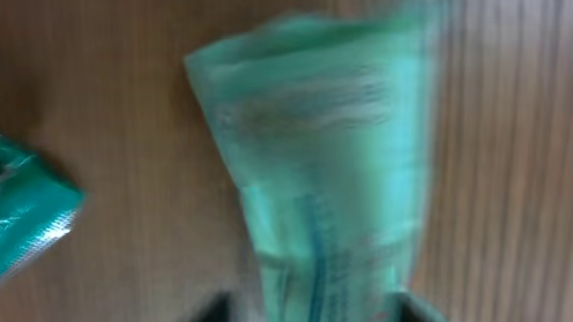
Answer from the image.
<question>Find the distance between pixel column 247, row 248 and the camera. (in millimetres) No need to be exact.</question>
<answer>roughly 155 mm</answer>
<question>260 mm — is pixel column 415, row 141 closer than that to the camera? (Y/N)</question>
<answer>Y</answer>
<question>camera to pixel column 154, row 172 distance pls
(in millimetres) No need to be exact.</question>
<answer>roughly 149 mm</answer>
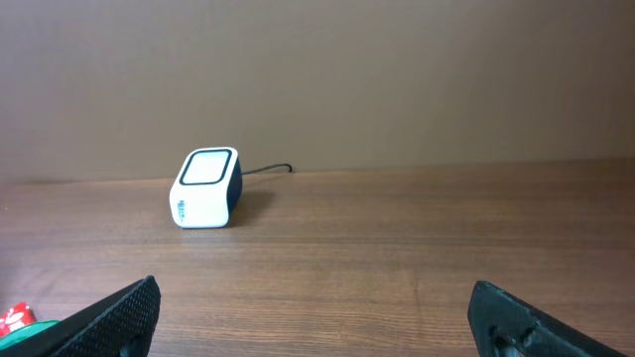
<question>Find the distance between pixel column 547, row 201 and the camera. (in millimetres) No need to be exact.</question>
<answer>roughly 466 mm</answer>
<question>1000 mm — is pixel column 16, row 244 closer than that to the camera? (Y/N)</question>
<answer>Y</answer>
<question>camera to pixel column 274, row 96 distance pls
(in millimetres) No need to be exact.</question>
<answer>roughly 588 mm</answer>
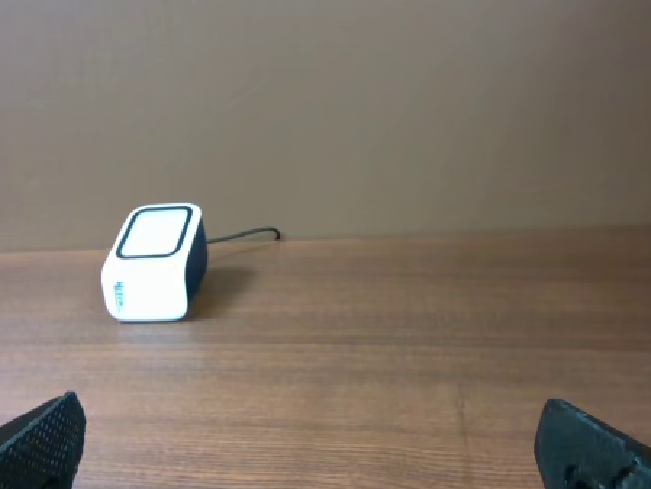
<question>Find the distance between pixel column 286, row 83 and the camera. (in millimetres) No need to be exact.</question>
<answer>roughly 560 mm</answer>
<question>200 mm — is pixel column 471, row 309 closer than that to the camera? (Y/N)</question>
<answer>N</answer>
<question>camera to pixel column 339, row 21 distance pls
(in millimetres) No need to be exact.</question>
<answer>roughly 526 mm</answer>
